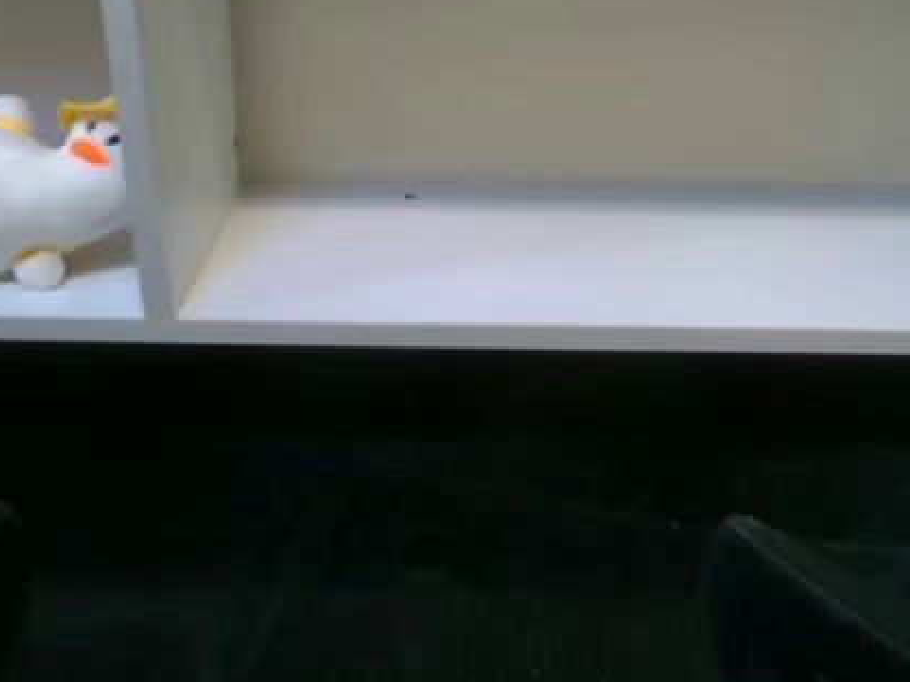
Does a rightward nudge carry the white duck plush away from the centre or toward the centre of the image?
a: toward the centre b: away from the centre
-> a
Would the white duck plush appear on the left or right if this photo were shown unmirrored?
a: right b: left
-> b
